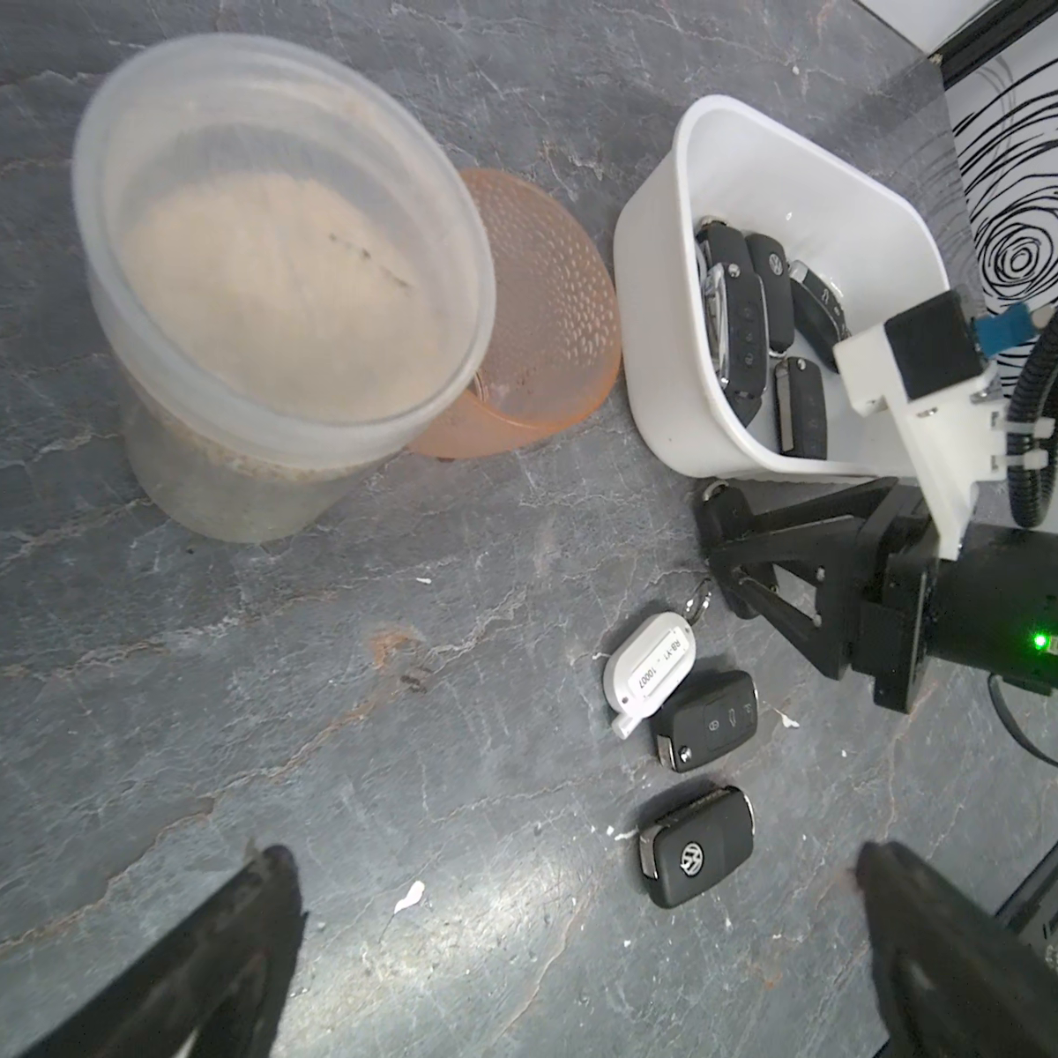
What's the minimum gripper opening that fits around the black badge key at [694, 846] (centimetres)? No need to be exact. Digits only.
4
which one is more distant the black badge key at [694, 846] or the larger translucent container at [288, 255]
black badge key
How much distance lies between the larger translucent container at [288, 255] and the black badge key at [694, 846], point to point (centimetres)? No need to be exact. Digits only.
26
